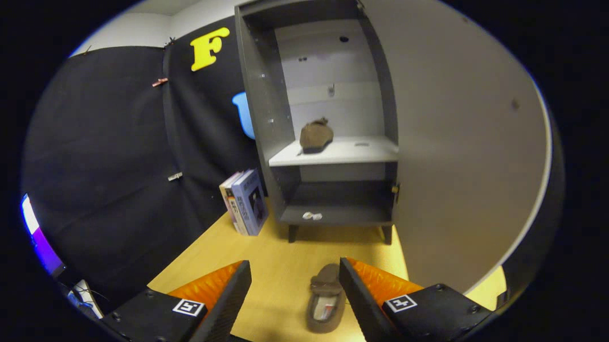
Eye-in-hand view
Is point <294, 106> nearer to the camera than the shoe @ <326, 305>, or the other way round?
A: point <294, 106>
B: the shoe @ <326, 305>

B

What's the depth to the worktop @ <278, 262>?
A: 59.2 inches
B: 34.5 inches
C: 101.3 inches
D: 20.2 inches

D

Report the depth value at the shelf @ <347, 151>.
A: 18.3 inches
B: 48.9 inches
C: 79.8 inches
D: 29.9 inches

A

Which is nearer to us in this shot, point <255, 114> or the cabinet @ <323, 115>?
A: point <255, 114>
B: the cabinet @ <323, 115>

A

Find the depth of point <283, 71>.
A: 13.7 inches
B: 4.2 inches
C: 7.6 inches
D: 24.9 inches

D

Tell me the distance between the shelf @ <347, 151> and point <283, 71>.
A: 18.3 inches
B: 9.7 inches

A

